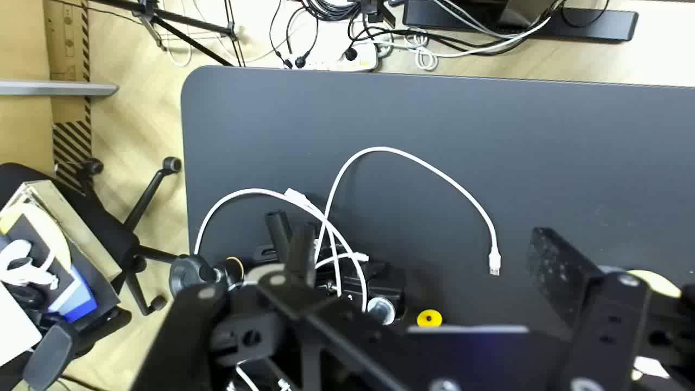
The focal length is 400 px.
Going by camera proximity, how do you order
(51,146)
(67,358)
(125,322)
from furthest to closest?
1. (51,146)
2. (125,322)
3. (67,358)

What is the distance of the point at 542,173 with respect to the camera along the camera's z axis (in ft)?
1.621

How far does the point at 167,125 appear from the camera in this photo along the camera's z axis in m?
1.600

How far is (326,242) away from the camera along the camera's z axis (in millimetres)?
575

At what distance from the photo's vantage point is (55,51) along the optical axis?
1.522 m

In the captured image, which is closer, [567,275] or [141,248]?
[567,275]

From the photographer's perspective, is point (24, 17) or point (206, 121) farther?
point (24, 17)

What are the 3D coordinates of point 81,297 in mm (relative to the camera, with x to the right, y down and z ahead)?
(-768, 287, 1144)

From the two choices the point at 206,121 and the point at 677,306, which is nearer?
the point at 677,306

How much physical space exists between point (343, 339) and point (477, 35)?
1272mm

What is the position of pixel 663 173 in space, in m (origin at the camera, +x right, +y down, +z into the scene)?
(0.362, -0.028, 0.460)

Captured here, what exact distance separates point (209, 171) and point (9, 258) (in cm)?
85.3

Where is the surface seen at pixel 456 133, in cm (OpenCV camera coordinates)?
(13.7, -8.2, 50.9)

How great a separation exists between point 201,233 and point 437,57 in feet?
2.993

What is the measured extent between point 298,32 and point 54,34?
3.161 ft

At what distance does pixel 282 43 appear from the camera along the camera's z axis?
1364 mm

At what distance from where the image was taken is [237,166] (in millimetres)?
609

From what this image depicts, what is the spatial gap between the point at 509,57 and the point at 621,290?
1.214 metres

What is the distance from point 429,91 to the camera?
1.656ft

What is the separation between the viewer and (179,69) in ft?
5.010

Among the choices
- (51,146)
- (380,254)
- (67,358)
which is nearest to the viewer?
(380,254)

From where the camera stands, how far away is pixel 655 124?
1.476 ft

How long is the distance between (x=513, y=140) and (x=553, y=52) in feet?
2.692
